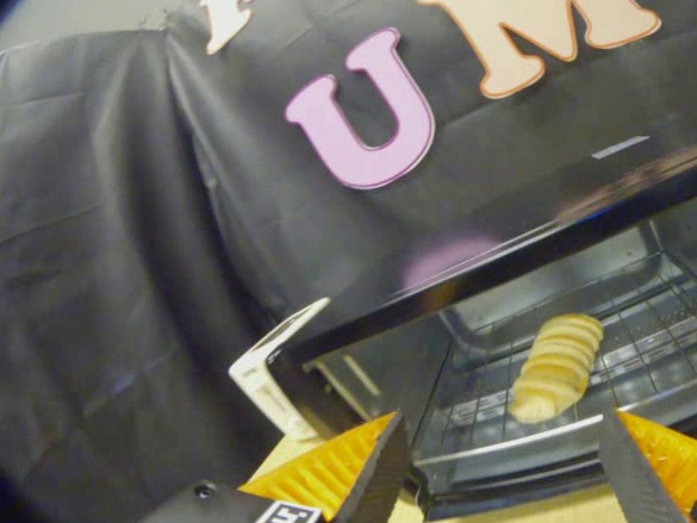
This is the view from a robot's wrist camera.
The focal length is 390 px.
Query: How far off is the spot at pixel <696, 478> from whoever took this picture?
(A) 121mm
(B) 55mm
Result: (B) 55mm
Query: How far off is the spot at pixel <624, 199> from whoever took this picture?
(A) 196mm
(B) 84mm
(C) 300mm
(D) 128mm
Result: (D) 128mm
Query: How far off is the spot at pixel <591, 57> from whoever took this picture?
(A) 140mm
(B) 477mm
(C) 258mm
Result: (B) 477mm
